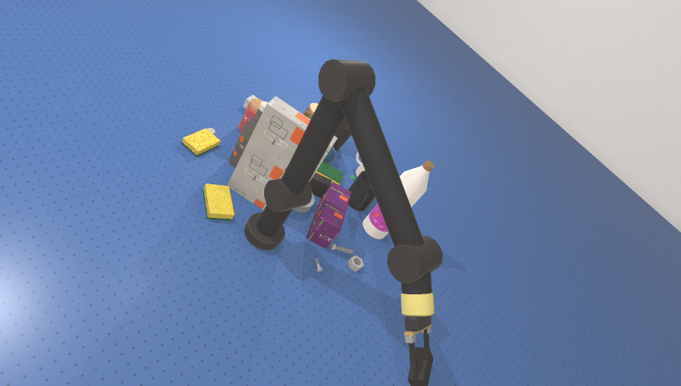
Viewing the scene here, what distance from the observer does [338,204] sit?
1.307 meters

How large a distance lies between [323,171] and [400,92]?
39.50 inches

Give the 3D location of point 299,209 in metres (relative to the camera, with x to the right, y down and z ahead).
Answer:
(-0.125, 0.050, 1.340)

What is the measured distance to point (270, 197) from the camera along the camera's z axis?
3.588 ft

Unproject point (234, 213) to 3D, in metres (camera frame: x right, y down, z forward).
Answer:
(-0.283, 0.055, 1.183)

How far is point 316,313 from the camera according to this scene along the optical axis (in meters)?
1.133

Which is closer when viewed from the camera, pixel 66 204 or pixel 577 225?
pixel 66 204

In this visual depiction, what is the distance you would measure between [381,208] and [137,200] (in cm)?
60.9

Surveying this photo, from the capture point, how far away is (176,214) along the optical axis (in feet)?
3.692

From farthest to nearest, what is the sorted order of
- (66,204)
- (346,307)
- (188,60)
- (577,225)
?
(577,225) > (188,60) > (346,307) > (66,204)

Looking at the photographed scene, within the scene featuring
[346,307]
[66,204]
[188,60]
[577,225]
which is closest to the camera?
[66,204]

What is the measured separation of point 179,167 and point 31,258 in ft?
1.427

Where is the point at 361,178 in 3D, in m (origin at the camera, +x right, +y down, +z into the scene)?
(0.072, -0.050, 1.500)

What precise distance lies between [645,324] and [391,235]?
5.436 ft

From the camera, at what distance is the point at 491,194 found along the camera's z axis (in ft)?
6.720

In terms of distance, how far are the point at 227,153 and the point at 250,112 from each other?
6.08 inches

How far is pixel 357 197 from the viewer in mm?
1455

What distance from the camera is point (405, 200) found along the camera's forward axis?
91.2cm

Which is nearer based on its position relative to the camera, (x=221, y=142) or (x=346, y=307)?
(x=346, y=307)

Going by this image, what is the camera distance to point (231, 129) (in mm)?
1453

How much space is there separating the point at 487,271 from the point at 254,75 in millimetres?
1151

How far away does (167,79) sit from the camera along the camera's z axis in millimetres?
1462

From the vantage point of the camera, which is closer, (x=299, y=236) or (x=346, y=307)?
(x=346, y=307)
